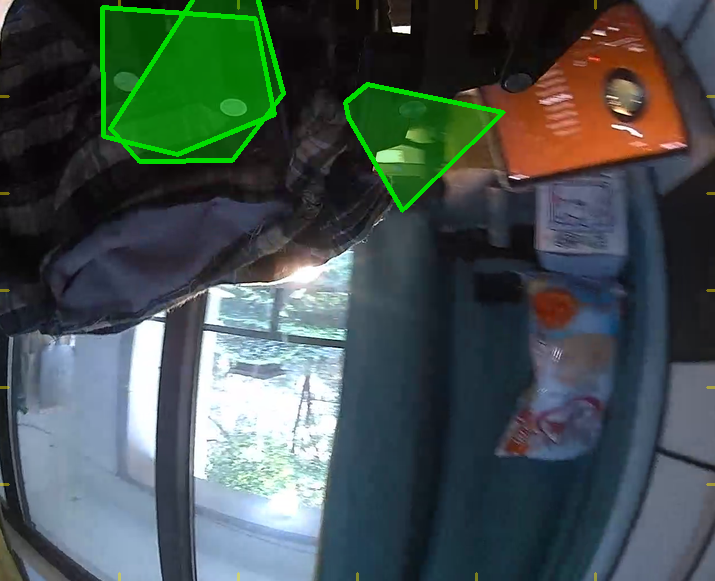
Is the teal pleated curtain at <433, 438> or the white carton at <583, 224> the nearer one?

white carton

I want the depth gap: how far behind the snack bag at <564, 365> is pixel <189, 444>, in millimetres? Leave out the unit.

197

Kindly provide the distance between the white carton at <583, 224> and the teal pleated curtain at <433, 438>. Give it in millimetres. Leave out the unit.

363

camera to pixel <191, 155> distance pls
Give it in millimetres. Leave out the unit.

115

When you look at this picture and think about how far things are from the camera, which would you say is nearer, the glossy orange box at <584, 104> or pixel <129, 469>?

glossy orange box at <584, 104>

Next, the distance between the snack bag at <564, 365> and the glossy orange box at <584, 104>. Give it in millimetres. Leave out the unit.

338

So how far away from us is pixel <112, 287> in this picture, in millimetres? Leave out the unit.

125

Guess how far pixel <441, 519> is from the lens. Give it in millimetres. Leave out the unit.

470

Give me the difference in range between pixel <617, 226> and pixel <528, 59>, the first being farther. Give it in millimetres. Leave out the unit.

257

